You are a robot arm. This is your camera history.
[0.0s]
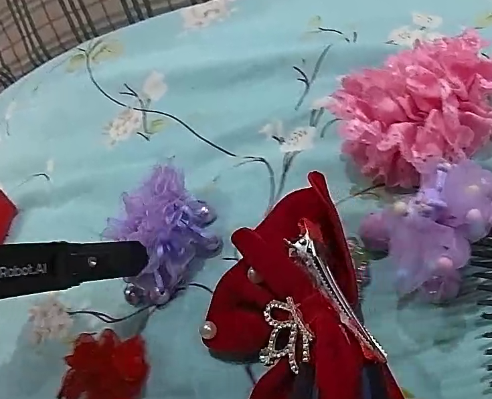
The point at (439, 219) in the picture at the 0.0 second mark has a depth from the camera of 4.6 in.
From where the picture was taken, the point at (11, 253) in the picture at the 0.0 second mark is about 5.3 in away.
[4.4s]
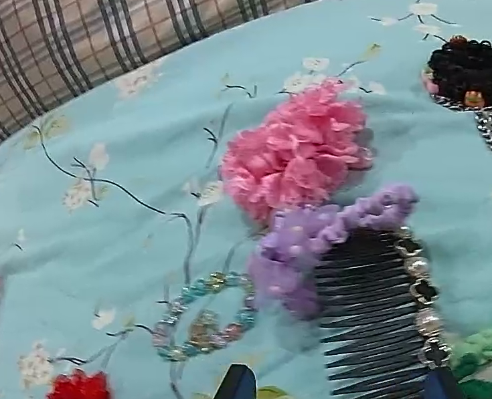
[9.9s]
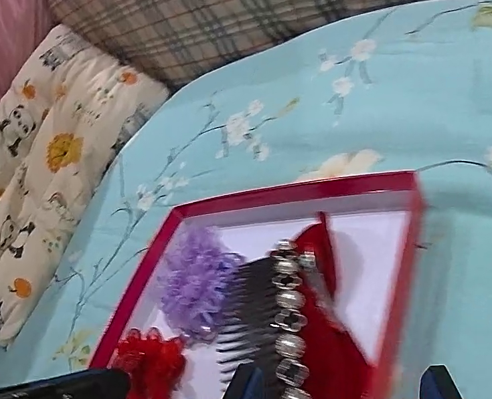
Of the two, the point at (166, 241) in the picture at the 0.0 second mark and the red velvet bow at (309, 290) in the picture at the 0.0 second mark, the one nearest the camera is the red velvet bow at (309, 290) in the picture at the 0.0 second mark.
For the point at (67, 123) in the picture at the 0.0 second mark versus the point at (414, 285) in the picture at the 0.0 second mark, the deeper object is the point at (67, 123) in the picture at the 0.0 second mark.
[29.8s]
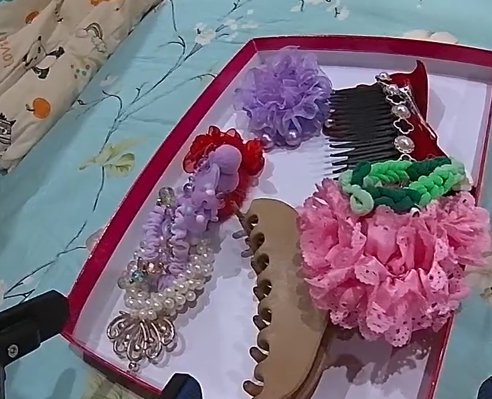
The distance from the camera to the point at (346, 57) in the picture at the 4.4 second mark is 12.5 in.
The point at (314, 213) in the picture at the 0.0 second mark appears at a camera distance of 6.0 in.
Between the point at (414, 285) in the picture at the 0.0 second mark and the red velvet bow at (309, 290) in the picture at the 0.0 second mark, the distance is 1.4 in.
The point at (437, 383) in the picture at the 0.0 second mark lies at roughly 4.6 in from the camera.
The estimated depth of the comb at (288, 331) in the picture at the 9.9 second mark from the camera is 7.5 in.
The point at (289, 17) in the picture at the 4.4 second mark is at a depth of 16.4 in.
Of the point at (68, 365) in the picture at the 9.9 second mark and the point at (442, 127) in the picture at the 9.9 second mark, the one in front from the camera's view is the point at (442, 127) in the picture at the 9.9 second mark.
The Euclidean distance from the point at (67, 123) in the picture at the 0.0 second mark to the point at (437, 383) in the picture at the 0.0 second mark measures 15.6 in.
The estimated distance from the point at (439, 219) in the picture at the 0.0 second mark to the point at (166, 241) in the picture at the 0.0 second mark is 5.7 in.
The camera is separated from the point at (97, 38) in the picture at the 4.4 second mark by 18.3 in.
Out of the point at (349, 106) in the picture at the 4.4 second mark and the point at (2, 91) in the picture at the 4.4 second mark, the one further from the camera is the point at (2, 91) in the picture at the 4.4 second mark.
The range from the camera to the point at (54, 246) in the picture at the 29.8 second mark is 12.6 in.
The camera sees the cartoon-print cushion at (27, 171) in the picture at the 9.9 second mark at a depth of 21.6 in.
